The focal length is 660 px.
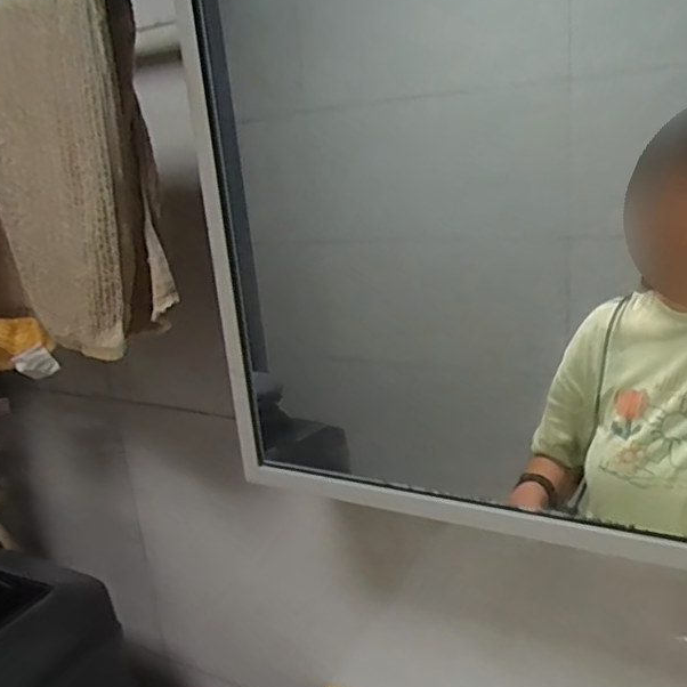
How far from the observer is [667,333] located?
2.756ft

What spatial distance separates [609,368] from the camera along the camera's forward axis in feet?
2.901

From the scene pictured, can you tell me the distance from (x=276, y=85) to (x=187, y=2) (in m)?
0.971

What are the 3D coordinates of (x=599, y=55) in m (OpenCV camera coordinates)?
(0.525, -0.588, 1.352)

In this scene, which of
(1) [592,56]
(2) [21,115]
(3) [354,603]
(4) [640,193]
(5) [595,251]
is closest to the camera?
(2) [21,115]

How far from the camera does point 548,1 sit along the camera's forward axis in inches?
51.38

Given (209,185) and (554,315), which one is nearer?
(209,185)

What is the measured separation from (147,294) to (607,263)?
1.329 metres

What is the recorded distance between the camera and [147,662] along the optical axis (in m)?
0.714

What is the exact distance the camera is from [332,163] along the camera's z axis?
5.080 ft

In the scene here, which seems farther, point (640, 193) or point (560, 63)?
point (560, 63)

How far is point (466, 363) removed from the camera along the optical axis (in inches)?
71.47

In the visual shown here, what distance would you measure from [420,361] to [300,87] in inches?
31.48

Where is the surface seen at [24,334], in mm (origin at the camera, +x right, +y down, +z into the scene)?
(-281, -7, 596)

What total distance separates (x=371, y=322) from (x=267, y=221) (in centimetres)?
40.7

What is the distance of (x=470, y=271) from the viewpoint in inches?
67.38

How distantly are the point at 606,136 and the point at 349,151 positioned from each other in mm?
572

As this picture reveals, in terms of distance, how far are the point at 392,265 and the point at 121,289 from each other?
1255 millimetres

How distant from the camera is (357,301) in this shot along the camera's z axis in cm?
178.2

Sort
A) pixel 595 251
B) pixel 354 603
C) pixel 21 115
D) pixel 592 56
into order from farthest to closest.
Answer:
1. pixel 595 251
2. pixel 592 56
3. pixel 354 603
4. pixel 21 115

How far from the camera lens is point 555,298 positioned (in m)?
1.676

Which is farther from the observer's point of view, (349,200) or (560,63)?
(349,200)

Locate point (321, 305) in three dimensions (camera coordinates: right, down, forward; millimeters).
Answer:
(-58, -101, 1780)
